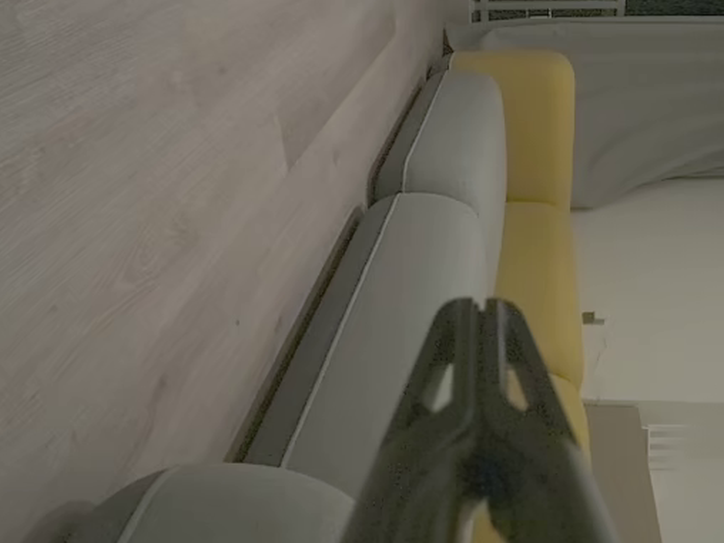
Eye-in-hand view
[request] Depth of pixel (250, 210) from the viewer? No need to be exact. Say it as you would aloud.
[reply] one hundred twenty-nine centimetres
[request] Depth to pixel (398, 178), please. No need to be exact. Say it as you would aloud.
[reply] two hundred two centimetres
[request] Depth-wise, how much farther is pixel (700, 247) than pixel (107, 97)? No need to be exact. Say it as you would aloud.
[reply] two hundred thirty-five centimetres
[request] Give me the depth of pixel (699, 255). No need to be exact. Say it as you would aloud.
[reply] three hundred sixteen centimetres
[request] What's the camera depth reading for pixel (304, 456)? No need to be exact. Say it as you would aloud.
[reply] one hundred twelve centimetres
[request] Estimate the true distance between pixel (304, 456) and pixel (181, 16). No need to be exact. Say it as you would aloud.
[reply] sixty-seven centimetres
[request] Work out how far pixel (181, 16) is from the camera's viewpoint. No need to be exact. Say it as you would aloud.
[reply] one hundred three centimetres
